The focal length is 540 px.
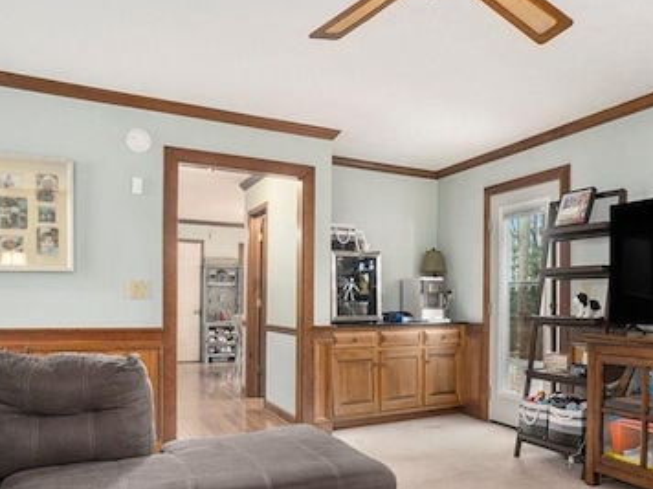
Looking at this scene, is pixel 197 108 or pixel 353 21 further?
pixel 197 108

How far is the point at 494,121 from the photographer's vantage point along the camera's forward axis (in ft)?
13.5

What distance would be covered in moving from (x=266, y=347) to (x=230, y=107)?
2.54 meters

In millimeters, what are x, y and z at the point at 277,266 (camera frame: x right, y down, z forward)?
(-444, 234, 5362)

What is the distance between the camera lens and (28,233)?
147 inches

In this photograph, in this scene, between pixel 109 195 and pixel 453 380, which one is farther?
pixel 453 380

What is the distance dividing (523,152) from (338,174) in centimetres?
178

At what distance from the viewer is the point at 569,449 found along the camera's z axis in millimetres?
3297

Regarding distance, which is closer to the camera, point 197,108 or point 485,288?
point 197,108

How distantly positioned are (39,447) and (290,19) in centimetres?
221

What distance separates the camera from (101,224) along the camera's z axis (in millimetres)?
3898

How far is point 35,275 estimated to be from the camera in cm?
373

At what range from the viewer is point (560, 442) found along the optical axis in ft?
11.1

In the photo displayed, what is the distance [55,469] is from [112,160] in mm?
2399

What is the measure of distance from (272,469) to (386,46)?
2.24m

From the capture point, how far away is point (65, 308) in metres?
3.76

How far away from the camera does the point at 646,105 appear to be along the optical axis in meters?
3.45

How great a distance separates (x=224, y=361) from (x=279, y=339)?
4.93 m

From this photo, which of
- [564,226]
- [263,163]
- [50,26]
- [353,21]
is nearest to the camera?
[353,21]

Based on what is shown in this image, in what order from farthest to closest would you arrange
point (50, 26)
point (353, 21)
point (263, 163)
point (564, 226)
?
point (263, 163)
point (564, 226)
point (50, 26)
point (353, 21)

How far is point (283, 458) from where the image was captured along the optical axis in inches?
82.3

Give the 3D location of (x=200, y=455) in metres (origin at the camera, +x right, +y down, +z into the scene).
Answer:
(-0.50, 0.86, 2.17)

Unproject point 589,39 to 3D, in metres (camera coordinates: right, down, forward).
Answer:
(1.39, -1.07, 2.77)
